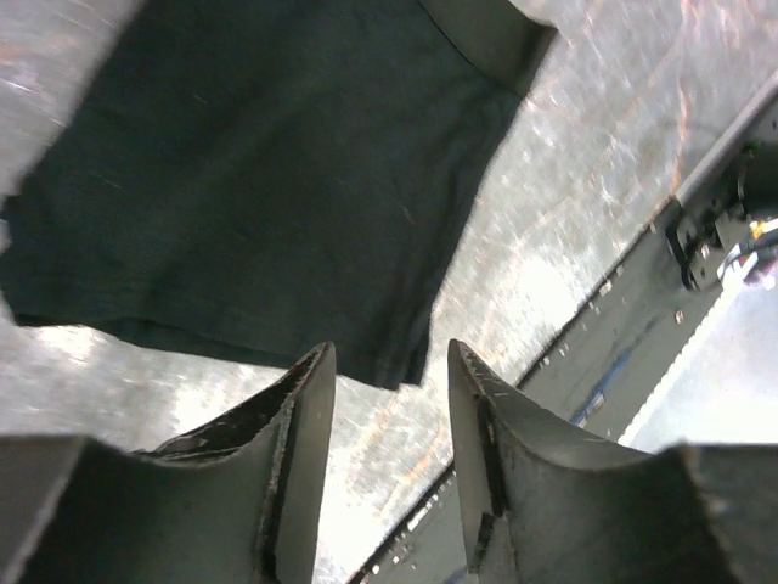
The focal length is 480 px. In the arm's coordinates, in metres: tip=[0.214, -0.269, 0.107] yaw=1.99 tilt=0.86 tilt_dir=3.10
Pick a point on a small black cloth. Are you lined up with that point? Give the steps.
Small black cloth: at (252, 195)
Going straight down, the gripper lands at: (303, 308)
Gap right in the picture ≈ -0.023 m
Gap up in the picture ≈ 0.054 m
Picture right, in the arm's axes = (cos(yaw), sin(yaw)) = (cos(1.99), sin(1.99)) = (-0.407, 0.913)
Picture up, in the arm's axes = (-sin(yaw), cos(yaw)) = (-0.913, -0.407)
Move = gap right × picture right + gap up × picture up = -0.023 × (-0.407, 0.913) + 0.054 × (-0.913, -0.407) = (-0.040, -0.043) m
New position = tip + move = (0.214, -0.269) + (-0.040, -0.043) = (0.174, -0.312) m
Distance to move = √((-0.040)² + (-0.043)²) = 0.059 m
Lined up (within 0.02 m)? 0.059 ≥ 0.02, so no
